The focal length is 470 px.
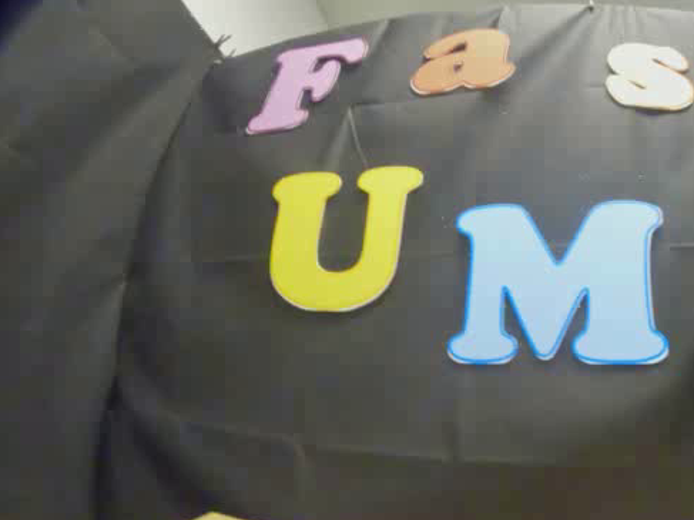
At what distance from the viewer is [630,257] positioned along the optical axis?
1.888 feet

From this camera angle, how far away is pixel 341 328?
0.77 metres

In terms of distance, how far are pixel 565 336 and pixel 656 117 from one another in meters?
0.46

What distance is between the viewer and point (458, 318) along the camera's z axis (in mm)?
680

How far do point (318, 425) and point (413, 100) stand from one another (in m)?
0.68

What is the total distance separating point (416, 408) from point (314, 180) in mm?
499

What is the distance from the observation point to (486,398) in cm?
63.2

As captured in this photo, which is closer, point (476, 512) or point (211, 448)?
point (476, 512)

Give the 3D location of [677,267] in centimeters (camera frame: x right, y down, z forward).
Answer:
(47.9, -0.1, 54.2)

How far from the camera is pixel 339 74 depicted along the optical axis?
0.93m

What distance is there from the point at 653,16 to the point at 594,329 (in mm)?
742

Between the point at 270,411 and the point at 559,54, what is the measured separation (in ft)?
2.99

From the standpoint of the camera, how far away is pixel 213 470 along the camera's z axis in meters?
0.87

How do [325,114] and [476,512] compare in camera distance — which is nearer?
[476,512]

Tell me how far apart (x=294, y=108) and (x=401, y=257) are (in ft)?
1.59

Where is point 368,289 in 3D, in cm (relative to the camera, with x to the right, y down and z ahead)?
(3.6, 5.6, 76.2)

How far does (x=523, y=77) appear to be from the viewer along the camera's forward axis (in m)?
0.74

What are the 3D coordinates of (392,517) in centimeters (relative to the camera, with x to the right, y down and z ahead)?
(3.4, 48.5, 66.8)

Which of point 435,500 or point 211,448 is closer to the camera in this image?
point 435,500

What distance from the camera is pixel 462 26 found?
83.8 cm

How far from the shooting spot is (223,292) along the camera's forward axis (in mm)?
919
